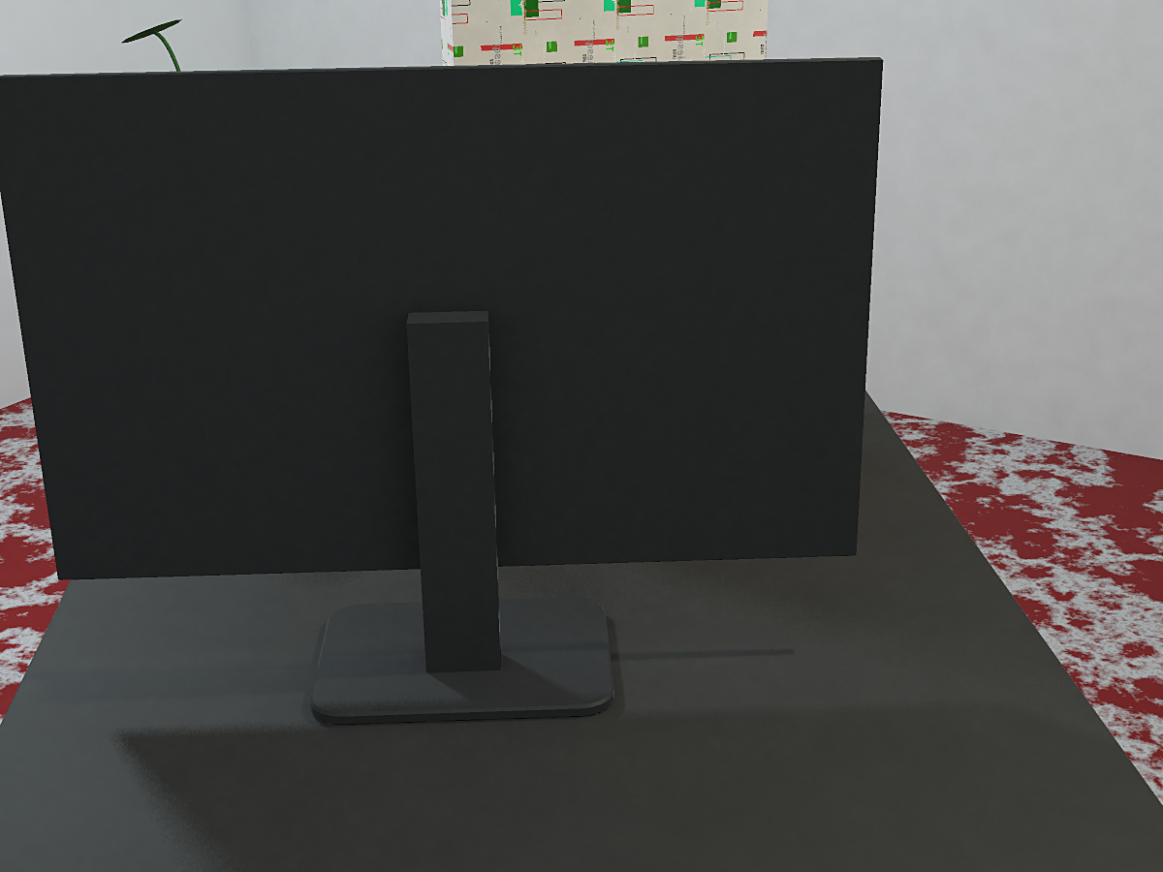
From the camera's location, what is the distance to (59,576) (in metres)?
1.174

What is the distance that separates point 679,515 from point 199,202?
1.330ft

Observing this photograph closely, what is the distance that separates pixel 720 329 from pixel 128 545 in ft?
1.496

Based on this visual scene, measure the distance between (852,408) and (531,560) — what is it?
0.259 meters

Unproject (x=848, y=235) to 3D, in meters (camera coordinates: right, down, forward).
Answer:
(0.184, -0.138, 1.104)

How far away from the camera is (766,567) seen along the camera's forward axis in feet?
4.473

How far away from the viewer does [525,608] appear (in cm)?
127.8

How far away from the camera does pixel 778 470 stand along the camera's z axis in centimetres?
116.7

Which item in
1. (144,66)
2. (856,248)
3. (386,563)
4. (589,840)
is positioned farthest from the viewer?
(144,66)

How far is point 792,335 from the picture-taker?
3.705ft

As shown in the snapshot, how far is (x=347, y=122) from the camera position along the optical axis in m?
1.062

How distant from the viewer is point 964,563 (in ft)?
4.478

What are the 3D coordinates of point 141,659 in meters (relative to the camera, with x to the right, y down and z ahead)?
(-0.337, 0.171, 1.231)

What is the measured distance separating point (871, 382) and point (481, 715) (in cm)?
327.0

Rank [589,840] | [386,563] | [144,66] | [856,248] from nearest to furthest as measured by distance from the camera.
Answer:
[589,840] < [856,248] < [386,563] < [144,66]

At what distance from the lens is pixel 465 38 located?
1.398 m

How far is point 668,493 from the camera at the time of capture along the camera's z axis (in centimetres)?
117.0

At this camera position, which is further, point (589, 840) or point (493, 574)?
point (493, 574)

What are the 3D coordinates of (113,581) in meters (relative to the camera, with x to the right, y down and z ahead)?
(-0.395, 0.123, 1.355)

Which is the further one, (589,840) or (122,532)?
(122,532)

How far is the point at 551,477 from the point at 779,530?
174 millimetres

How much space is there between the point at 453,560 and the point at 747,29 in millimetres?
606
